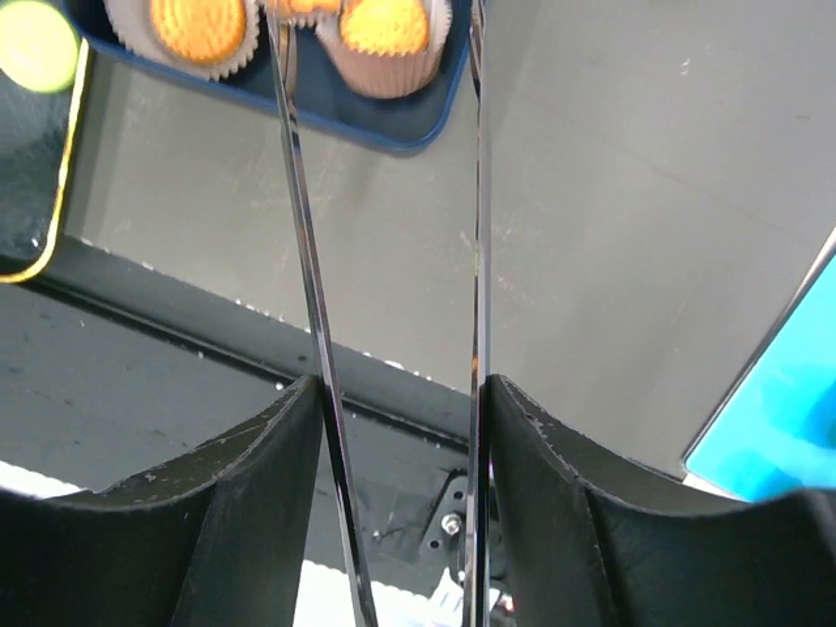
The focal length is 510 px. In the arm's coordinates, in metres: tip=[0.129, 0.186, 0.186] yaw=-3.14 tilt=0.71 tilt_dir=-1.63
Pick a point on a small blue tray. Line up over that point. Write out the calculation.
Small blue tray: pixel (401, 124)
Going straight down, the gripper lands at: (392, 302)
Gap right in the picture ≈ 0.005 m
Gap up in the picture ≈ 0.106 m
Picture right, in the arm's axes = (cos(yaw), sin(yaw)) = (cos(-3.14), sin(-3.14)) = (-1.000, -0.002)
Picture up, in the arm's axes = (-sin(yaw), cos(yaw)) = (0.002, -1.000)
Move = gap right * picture right + gap up * picture up = 0.005 * (-1.000, -0.002) + 0.106 * (0.002, -1.000) = (-0.005, -0.106) m
Target = tip + move = (0.129, 0.186) + (-0.005, -0.106) = (0.124, 0.080) m
Distance to move = sqrt((-0.005)^2 + (-0.106)^2) = 0.106 m
Lined up to begin with (within 0.02 m)? 0.106 >= 0.02, so no
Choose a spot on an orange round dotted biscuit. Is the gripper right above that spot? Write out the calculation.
Orange round dotted biscuit: pixel (201, 32)
Going straight down, the gripper lands at: (392, 302)
Gap right in the picture ≈ -0.101 m
Gap up in the picture ≈ 0.147 m
Picture right, in the arm's axes = (cos(yaw), sin(yaw)) = (cos(-3.14), sin(-3.14)) = (-1.000, -0.002)
Picture up, in the arm's axes = (-sin(yaw), cos(yaw)) = (0.002, -1.000)
Move = gap right * picture right + gap up * picture up = -0.101 * (-1.000, -0.002) + 0.147 * (0.002, -1.000) = (0.101, -0.147) m
Target = tip + move = (0.129, 0.186) + (0.101, -0.147) = (0.230, 0.039) m
Distance to move = sqrt(0.101^2 + (-0.147)^2) = 0.178 m
Lined up (within 0.02 m)? 0.178 >= 0.02, so no
